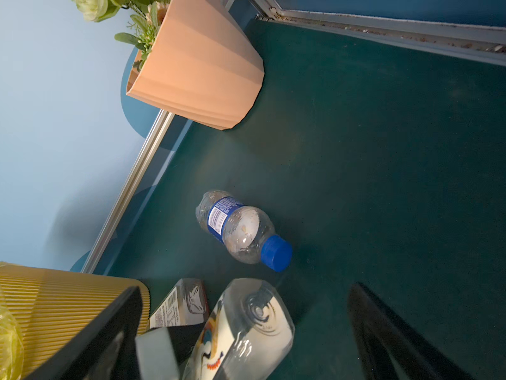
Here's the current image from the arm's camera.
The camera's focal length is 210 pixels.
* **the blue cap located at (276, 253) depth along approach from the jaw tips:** 9.1 cm
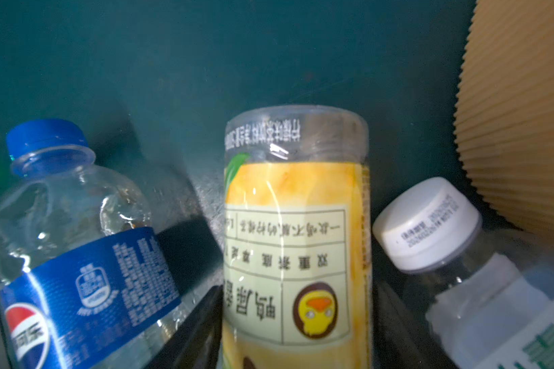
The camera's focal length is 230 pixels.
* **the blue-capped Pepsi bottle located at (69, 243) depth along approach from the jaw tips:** 1.1 cm
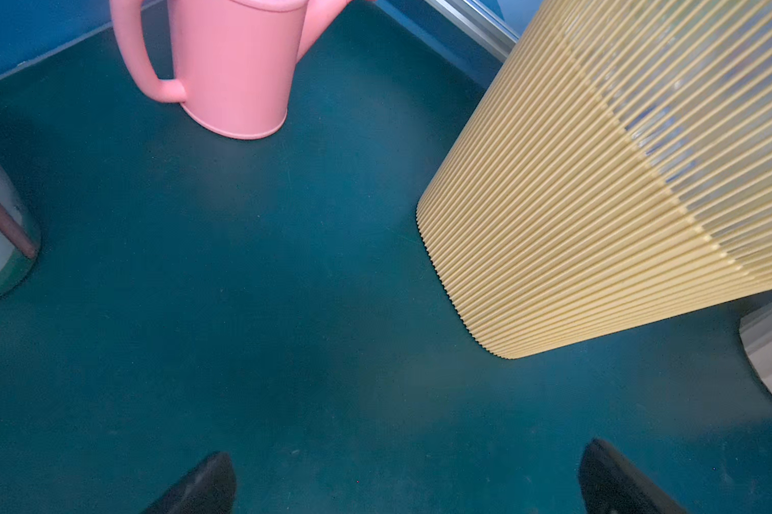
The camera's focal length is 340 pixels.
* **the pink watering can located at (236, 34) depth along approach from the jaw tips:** 21.8 cm
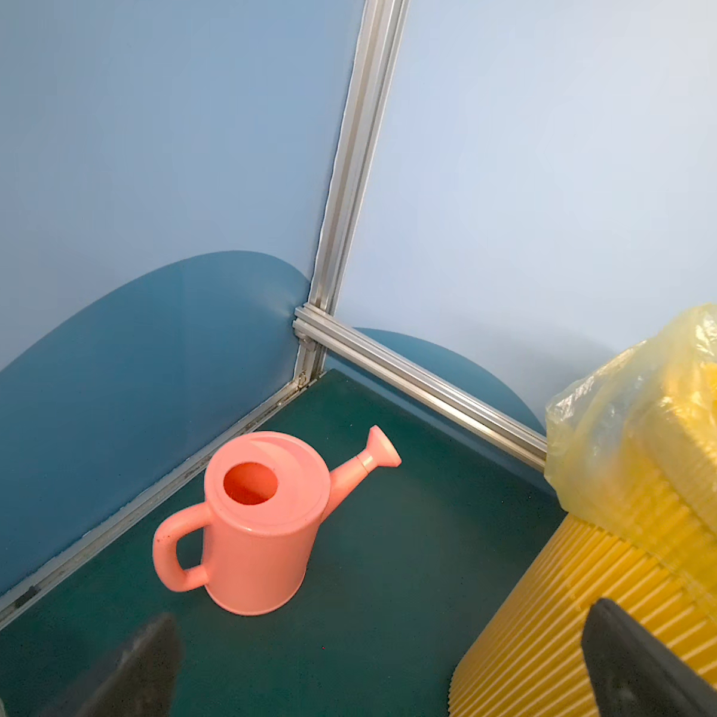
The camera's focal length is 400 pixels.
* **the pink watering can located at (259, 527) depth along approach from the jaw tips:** 15.0 cm
